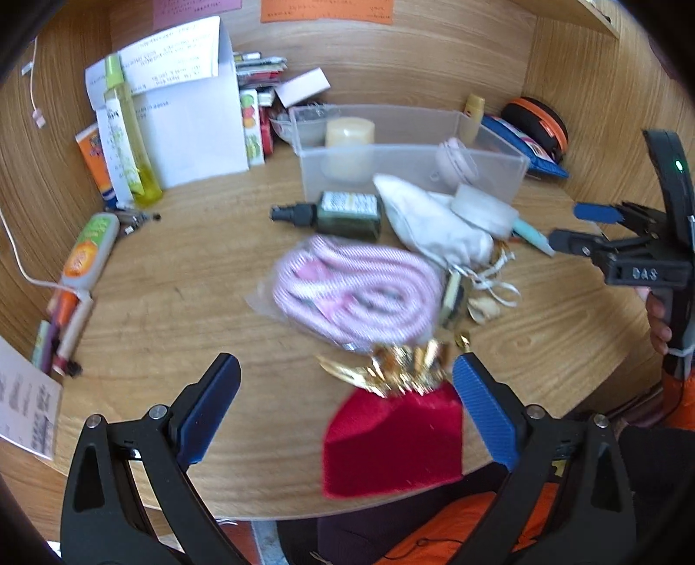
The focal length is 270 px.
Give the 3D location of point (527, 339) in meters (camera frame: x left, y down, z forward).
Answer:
(-0.143, 0.046, 0.175)

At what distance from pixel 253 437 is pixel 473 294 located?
18.0 cm

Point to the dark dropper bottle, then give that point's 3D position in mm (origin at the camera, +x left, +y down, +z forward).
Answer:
[337, 213], at (8, -53, 204)

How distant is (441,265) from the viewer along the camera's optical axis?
0.619ft

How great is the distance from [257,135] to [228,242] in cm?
16.9

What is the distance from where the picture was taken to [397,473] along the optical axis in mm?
107

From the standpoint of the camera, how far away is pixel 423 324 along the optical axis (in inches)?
6.01

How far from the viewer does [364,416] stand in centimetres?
11.6

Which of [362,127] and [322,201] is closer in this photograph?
[322,201]

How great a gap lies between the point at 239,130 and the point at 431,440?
364 millimetres

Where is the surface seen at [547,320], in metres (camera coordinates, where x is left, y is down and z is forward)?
(-0.177, 0.034, 0.186)

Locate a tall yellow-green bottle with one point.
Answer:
(130,144)

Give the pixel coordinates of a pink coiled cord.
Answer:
(356, 291)

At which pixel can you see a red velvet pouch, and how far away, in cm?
(391, 443), 11.3 cm

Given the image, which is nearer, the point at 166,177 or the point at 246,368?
the point at 246,368

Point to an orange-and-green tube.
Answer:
[89, 246]

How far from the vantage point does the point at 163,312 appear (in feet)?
0.579

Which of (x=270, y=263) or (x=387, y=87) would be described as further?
(x=387, y=87)

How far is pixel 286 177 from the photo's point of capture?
0.306m

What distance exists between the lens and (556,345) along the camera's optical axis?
0.556 ft

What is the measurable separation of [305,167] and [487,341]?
19.7cm

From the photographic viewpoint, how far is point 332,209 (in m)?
0.204
